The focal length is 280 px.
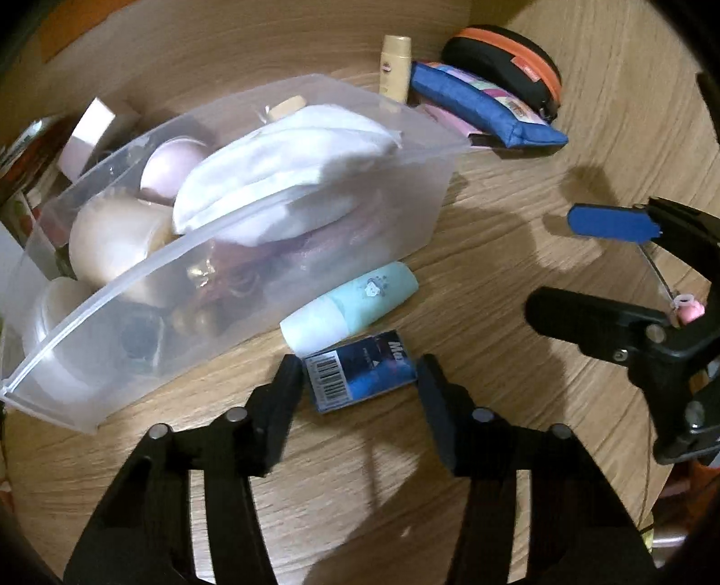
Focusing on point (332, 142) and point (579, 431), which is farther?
point (579, 431)

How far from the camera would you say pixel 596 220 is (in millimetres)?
113

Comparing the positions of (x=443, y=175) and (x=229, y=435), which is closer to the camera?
(x=229, y=435)

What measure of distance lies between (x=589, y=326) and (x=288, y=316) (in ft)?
0.40

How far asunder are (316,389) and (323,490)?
0.05 m

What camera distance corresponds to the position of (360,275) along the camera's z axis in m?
0.14

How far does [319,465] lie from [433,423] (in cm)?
5.3

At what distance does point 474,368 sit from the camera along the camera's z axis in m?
0.13

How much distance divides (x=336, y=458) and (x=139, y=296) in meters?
0.10

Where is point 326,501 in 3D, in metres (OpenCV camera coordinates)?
(-0.014, 0.089, 0.094)

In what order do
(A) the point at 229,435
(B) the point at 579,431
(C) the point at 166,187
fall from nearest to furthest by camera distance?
1. (A) the point at 229,435
2. (B) the point at 579,431
3. (C) the point at 166,187

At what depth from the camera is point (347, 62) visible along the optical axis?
24.7 cm

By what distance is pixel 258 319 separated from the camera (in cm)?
12.6

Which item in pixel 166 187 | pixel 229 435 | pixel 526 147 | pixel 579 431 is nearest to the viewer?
pixel 229 435

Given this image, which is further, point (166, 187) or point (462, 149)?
point (166, 187)

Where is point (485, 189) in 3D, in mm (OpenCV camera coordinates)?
(104, -86, 206)

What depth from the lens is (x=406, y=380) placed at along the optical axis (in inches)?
4.62

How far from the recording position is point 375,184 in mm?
100

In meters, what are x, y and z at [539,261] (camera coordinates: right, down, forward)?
(0.125, -0.022, 0.165)

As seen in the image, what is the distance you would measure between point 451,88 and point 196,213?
0.863 ft

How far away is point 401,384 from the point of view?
11.7 centimetres

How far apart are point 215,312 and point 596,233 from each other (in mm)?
200

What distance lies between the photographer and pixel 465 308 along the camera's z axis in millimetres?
145
